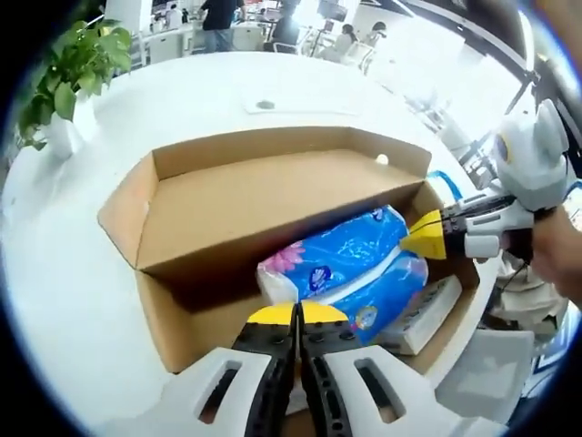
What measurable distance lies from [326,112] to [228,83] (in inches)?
10.39

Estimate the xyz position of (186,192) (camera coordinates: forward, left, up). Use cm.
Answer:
(15.9, 10.5, 2.3)

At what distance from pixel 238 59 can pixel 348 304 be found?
0.808m

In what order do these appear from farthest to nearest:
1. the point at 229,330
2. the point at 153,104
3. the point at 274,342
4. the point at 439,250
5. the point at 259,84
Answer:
the point at 259,84, the point at 153,104, the point at 229,330, the point at 439,250, the point at 274,342

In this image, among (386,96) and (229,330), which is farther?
(386,96)

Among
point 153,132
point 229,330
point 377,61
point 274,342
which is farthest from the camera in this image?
point 377,61

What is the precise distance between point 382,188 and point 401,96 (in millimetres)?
4777

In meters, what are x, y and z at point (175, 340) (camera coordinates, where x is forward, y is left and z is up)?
(0.089, 0.083, -0.083)

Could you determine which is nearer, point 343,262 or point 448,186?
point 343,262

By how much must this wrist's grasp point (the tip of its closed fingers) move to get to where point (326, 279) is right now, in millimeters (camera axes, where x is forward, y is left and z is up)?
(3, -22, 7)

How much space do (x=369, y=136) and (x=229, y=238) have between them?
9.98 inches

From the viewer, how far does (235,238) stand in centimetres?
10.8

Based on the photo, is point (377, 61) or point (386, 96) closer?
point (386, 96)

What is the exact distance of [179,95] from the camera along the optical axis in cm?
32.0

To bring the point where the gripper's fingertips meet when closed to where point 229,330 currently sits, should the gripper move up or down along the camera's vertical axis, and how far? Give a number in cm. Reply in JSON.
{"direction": "down", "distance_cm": 5.6}

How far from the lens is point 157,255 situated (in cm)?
9.0

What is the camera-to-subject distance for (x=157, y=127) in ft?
0.836

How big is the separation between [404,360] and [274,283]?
0.141m

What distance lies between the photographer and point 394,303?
0.126 metres

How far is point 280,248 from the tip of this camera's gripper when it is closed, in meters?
0.036

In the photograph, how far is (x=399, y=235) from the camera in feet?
0.526

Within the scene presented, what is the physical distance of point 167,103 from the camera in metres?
0.296

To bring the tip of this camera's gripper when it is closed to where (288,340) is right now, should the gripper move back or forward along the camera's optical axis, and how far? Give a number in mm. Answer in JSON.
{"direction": "back", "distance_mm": 58}

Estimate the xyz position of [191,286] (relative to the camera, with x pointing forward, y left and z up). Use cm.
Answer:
(13.1, 8.7, -5.6)

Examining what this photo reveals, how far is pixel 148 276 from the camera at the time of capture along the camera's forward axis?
3.40 inches

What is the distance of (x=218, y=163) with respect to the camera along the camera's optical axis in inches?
8.64

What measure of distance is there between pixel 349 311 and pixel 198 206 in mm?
137
